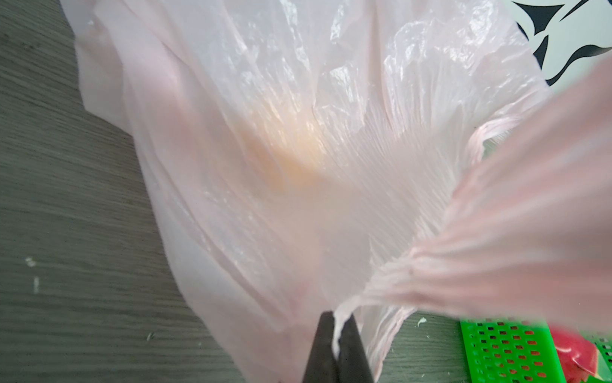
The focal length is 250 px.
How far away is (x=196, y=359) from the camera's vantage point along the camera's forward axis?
0.155 meters

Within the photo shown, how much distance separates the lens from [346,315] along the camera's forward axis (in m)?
0.091

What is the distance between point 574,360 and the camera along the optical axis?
0.726 ft

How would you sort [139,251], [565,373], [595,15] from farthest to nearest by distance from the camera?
1. [595,15]
2. [565,373]
3. [139,251]

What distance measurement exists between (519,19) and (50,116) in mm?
807

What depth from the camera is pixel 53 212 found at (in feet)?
0.486

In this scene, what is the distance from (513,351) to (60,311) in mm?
333

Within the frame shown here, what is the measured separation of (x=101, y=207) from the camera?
0.523ft

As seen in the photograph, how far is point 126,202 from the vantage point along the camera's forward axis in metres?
0.166

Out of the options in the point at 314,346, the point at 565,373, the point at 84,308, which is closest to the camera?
the point at 314,346

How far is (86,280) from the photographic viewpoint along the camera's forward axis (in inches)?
5.70

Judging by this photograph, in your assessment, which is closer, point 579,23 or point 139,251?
point 139,251

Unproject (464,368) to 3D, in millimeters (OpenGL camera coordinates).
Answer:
(174, -182, -263)

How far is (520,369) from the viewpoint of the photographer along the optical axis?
20.9cm

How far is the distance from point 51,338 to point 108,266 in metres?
0.034

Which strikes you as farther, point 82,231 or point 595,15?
point 595,15

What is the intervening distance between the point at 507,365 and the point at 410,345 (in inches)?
3.55

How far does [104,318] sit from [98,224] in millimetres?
48

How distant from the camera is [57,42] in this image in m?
0.176

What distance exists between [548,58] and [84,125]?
0.926 m

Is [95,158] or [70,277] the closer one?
[70,277]

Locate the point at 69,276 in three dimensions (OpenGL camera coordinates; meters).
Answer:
(-0.120, -0.041, -0.142)

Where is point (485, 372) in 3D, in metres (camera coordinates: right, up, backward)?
(0.184, -0.173, -0.243)
